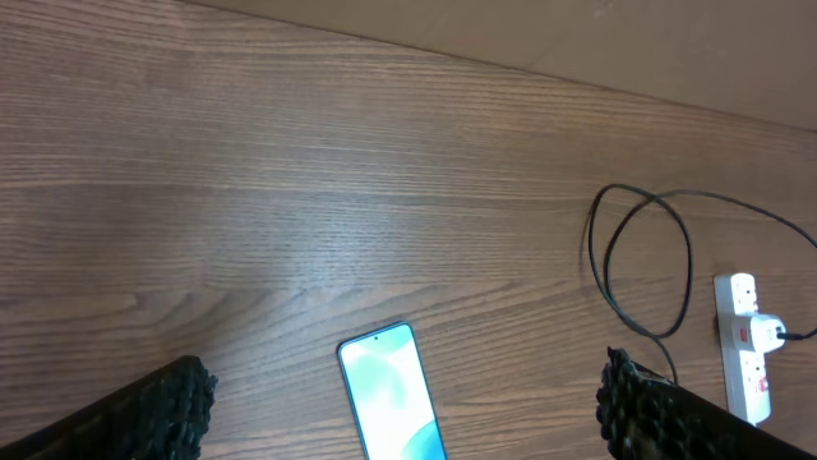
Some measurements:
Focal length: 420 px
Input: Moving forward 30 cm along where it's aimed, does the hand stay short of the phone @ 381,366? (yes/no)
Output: No
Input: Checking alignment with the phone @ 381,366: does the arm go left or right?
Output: Pretty sure it's left.
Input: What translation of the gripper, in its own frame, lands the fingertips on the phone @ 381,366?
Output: Go 2.7 cm left, 21.4 cm down and 22.4 cm forward.
